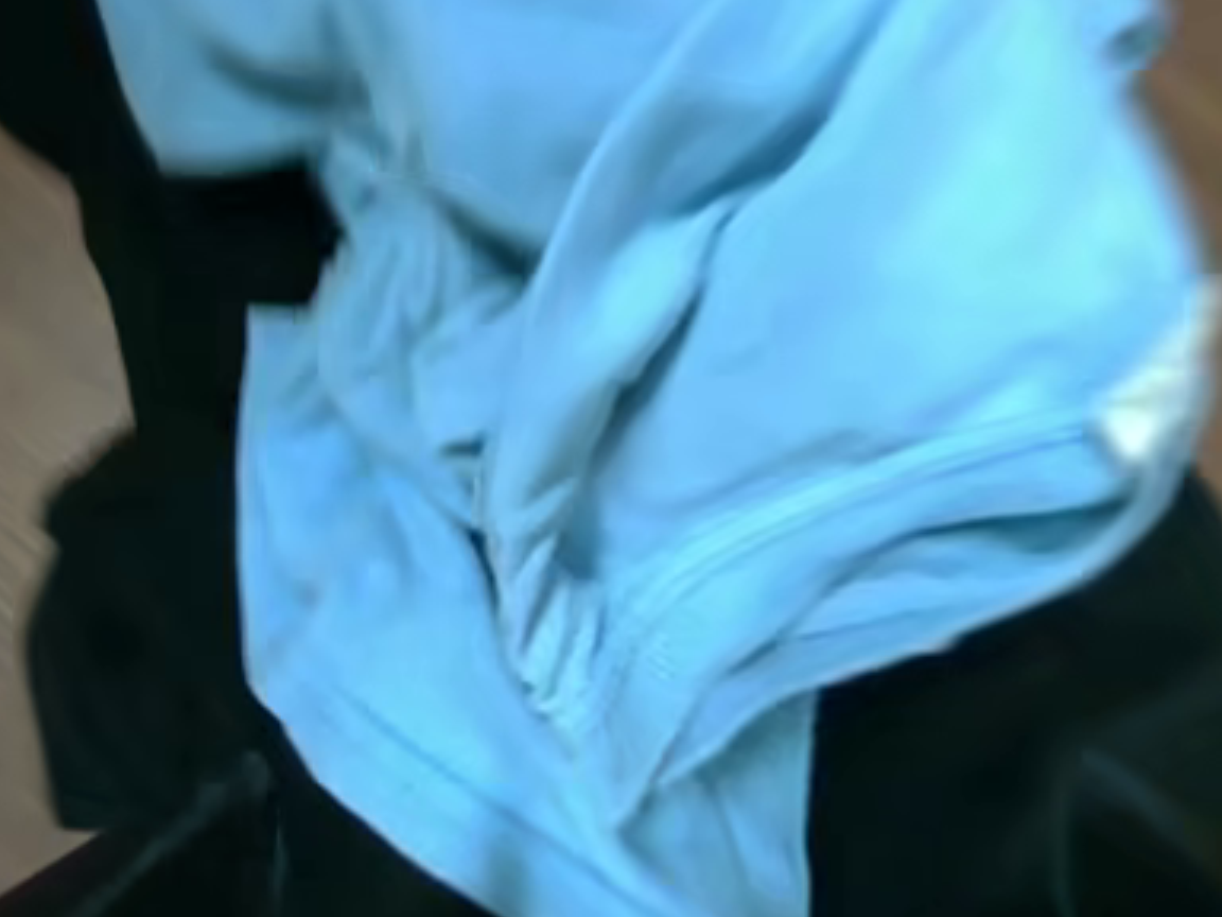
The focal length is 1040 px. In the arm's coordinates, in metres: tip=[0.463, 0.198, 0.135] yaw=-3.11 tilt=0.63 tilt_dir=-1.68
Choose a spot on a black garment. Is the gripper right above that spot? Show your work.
Black garment: pixel (1137, 673)
Spot straight below the gripper: (625, 728)
Gap right in the image ≈ 0.108 m
Gap up in the image ≈ 0.007 m
Image right, in the arm's axes = (cos(yaw), sin(yaw)) = (cos(-3.11), sin(-3.11)) = (-1.000, -0.032)
Image up, in the arm's axes = (-sin(yaw), cos(yaw)) = (0.032, -1.000)
Move = gap right * image right + gap up * image up = 0.108 * (-1.000, -0.032) + 0.007 * (0.032, -1.000) = (-0.108, -0.010) m
Target = tip + move = (0.463, 0.198) + (-0.108, -0.010) = (0.355, 0.188) m
Distance to move = sqrt((-0.108)^2 + (-0.010)^2) = 0.108 m
Lined up (within 0.02 m)? 0.108 >= 0.02, so no
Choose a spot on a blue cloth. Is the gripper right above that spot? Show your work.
Blue cloth: pixel (727, 393)
Spot straight below the gripper: (625, 728)
Gap right in the image ≈ 0.015 m
Gap up in the image ≈ 0.051 m
Image right, in the arm's axes = (cos(yaw), sin(yaw)) = (cos(-3.11), sin(-3.11)) = (-1.000, -0.032)
Image up, in the arm's axes = (-sin(yaw), cos(yaw)) = (0.032, -1.000)
Move = gap right * image right + gap up * image up = 0.015 * (-1.000, -0.032) + 0.051 * (0.032, -1.000) = (-0.013, -0.051) m
Target = tip + move = (0.463, 0.198) + (-0.013, -0.051) = (0.450, 0.147) m
Distance to move = sqrt((-0.013)^2 + (-0.051)^2) = 0.053 m
Lined up (within 0.02 m)? 0.053 >= 0.02, so no
